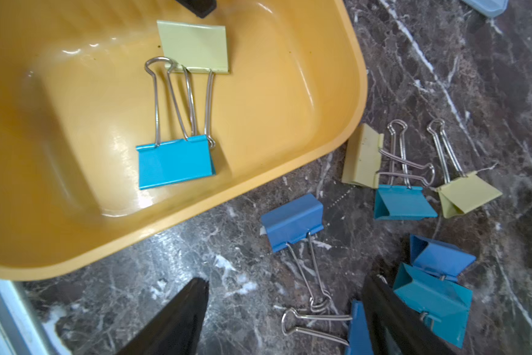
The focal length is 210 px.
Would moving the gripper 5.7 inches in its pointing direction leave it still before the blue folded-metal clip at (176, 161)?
no
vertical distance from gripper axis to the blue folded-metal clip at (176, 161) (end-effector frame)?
A correction of 1.0 inches up.
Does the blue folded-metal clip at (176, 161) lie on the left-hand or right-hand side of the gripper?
Looks like left.
